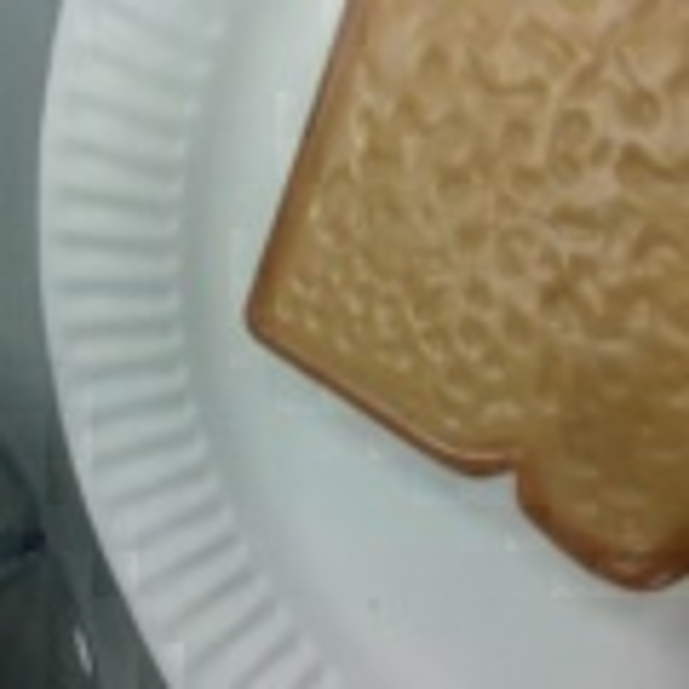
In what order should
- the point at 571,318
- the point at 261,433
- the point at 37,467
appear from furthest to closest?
the point at 37,467 → the point at 261,433 → the point at 571,318

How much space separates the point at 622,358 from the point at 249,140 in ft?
0.27

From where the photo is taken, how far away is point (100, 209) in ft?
0.56

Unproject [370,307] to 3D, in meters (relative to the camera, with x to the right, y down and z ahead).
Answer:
(0.000, -0.010, 0.137)

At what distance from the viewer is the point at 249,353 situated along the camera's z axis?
0.17 metres

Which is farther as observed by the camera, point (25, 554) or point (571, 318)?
point (25, 554)

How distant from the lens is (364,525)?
162 millimetres

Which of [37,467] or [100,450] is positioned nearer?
[100,450]

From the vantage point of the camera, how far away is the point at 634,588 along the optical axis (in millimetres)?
124

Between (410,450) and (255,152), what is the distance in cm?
6.2

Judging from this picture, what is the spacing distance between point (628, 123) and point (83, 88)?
0.343 feet

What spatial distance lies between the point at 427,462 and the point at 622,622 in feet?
0.13

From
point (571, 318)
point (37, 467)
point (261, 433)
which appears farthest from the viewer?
point (37, 467)

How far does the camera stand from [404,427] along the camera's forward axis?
0.447 feet

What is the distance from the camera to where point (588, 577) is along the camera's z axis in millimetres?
141

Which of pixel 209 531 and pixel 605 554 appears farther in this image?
pixel 209 531

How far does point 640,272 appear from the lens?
0.11 m

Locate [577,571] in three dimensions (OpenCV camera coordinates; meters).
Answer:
(0.033, 0.032, 0.142)

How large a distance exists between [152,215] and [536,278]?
8.3cm

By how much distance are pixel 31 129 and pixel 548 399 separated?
0.477ft

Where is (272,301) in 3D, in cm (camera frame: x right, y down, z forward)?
(-1.7, -1.2, 14.5)

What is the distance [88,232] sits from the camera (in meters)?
0.17

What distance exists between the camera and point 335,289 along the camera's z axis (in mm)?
140
